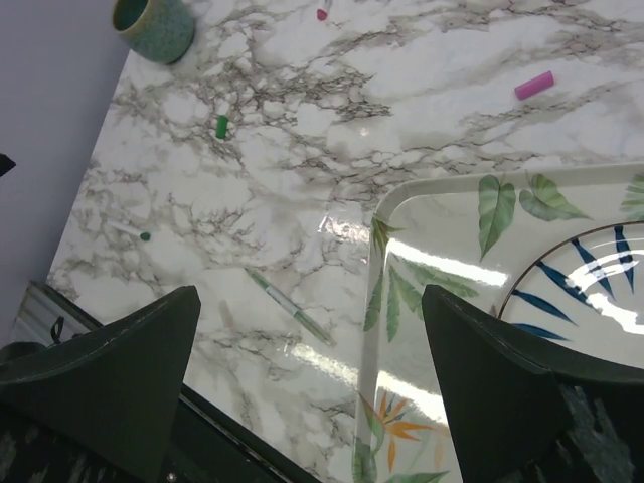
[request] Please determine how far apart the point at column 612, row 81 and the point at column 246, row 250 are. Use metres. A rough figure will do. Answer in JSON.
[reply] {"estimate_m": 0.40}
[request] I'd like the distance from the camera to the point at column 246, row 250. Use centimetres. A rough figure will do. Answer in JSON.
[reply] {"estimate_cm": 48}
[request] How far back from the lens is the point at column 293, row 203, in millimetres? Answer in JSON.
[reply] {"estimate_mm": 462}
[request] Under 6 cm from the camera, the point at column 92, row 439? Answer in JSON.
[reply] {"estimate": false}
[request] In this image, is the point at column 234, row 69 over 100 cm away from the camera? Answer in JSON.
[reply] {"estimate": false}
